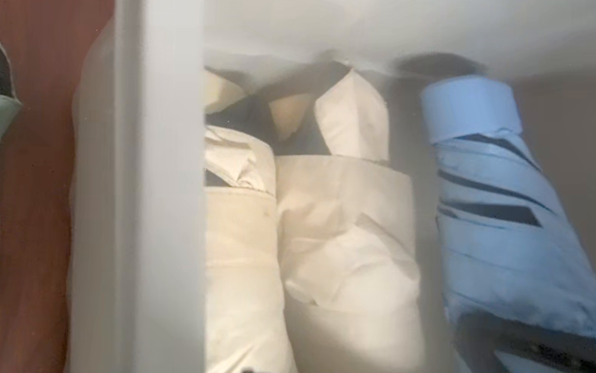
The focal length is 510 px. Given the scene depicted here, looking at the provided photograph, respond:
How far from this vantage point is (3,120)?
16.7 cm

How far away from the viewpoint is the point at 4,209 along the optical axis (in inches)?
7.41

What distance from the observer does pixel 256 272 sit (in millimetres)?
190

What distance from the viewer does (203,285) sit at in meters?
0.09

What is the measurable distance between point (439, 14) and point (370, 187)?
0.231ft

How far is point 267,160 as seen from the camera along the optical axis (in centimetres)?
20.7

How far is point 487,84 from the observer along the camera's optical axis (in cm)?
30.0

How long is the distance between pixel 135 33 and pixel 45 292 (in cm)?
15.3

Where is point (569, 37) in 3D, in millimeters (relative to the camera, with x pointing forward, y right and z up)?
(249, 115, 64)

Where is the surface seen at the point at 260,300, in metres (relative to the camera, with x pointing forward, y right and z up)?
(0.192, -0.016, -0.037)

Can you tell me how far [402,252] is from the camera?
0.23m

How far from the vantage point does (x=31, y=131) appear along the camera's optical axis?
7.67 inches

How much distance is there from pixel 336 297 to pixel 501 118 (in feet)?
0.49

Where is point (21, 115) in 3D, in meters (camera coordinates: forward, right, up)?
(0.193, -0.115, 0.027)

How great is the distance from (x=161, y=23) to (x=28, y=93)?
0.14m

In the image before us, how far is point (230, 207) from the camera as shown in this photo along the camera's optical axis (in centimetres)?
18.6
